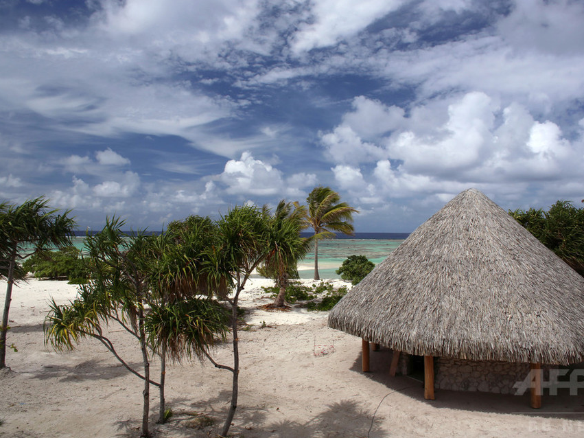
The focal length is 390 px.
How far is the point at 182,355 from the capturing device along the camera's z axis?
6.34m

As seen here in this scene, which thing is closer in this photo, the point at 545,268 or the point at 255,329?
the point at 545,268

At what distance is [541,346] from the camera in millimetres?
7085

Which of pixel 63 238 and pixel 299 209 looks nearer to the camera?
pixel 63 238

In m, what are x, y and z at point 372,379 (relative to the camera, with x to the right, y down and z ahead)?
(2.06, 4.07, 9.71)

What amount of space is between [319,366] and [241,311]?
7.60 meters

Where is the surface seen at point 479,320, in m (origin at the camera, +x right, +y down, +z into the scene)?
(3.78, 2.04, 7.63)

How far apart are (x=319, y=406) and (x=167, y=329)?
4.15 metres

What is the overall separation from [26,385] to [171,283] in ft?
21.1

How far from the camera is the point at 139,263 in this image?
7120 millimetres

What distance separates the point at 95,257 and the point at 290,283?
56.4 ft

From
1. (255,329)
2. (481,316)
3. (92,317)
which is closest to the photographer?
(92,317)

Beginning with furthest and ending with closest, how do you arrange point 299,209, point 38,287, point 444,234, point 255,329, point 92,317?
point 38,287 > point 299,209 > point 255,329 > point 444,234 > point 92,317

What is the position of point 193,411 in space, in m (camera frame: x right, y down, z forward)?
(-2.12, 4.15, 8.37)

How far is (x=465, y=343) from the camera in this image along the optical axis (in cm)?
738

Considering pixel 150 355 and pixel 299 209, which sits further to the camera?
pixel 299 209

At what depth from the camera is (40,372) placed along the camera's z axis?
1076 centimetres

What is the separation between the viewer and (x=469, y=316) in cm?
774

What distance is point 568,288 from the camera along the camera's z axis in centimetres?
834

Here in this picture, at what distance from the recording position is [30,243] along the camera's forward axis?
1060cm

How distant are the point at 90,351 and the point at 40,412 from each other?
447cm

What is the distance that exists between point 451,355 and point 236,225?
4.88 metres

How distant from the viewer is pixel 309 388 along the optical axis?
9445 mm
